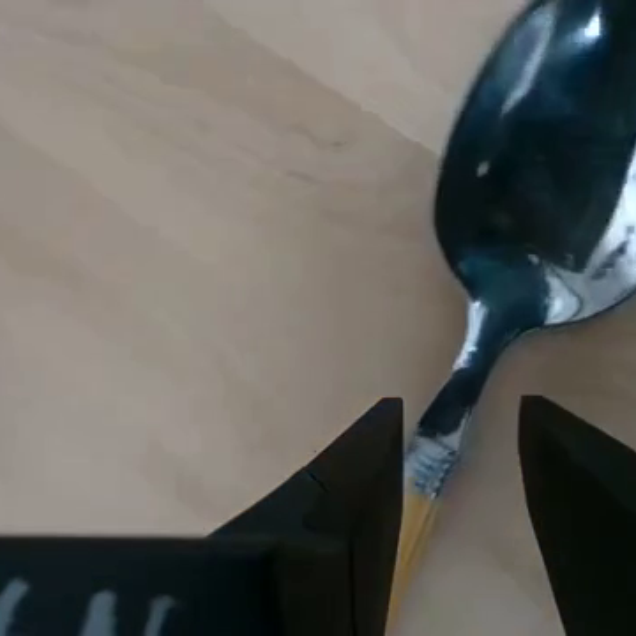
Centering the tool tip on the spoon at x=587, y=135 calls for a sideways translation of 2cm to the right.
